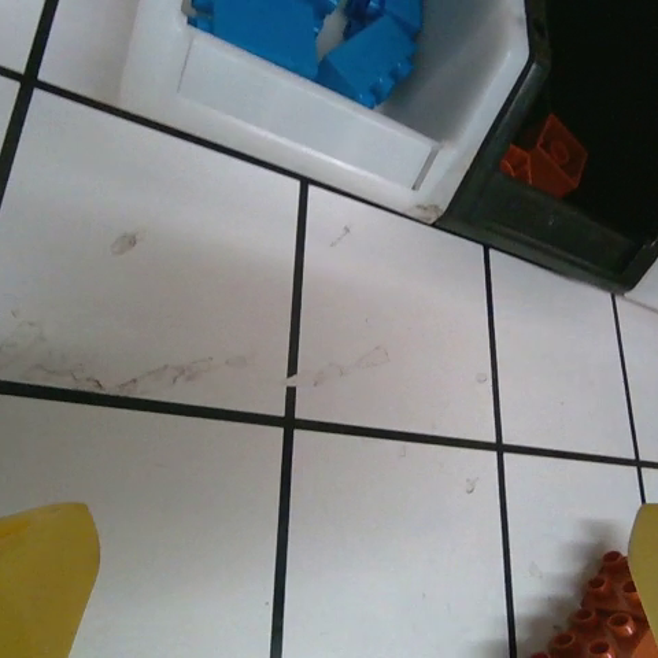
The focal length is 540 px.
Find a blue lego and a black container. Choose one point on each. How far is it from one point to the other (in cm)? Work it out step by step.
Blue lego: at (363, 69), depth ≈ 21.0 cm
Black container: at (613, 78), depth ≈ 29.5 cm
Difference in the image plane ≈ 14.3 cm
Depth difference = 29.5 - 21.0 = 8.5 cm
Total distance = √(difference in the image plane² + depth difference²) = √(14.3² + 8.5²) = 16.6 cm
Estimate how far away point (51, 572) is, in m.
0.081
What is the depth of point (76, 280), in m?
0.165
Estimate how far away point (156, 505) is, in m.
0.159
